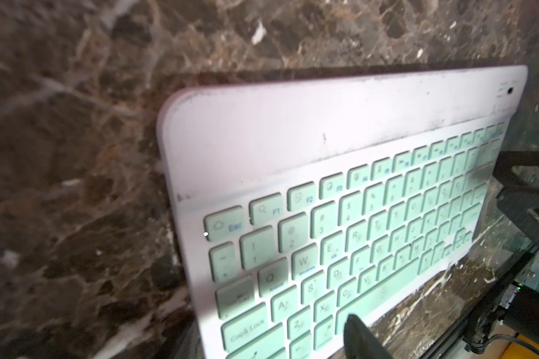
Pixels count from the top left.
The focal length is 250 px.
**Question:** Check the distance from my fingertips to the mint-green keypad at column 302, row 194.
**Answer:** The mint-green keypad at column 302, row 194 is located 2 inches from the end effector's fingertips.

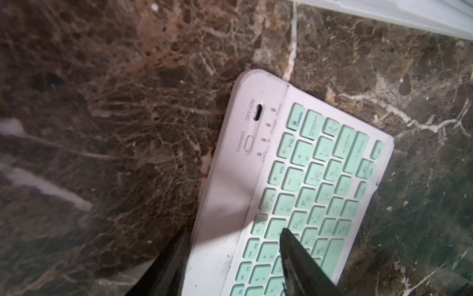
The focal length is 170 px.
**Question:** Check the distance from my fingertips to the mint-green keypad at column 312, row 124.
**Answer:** The mint-green keypad at column 312, row 124 is located 3 inches from the end effector's fingertips.

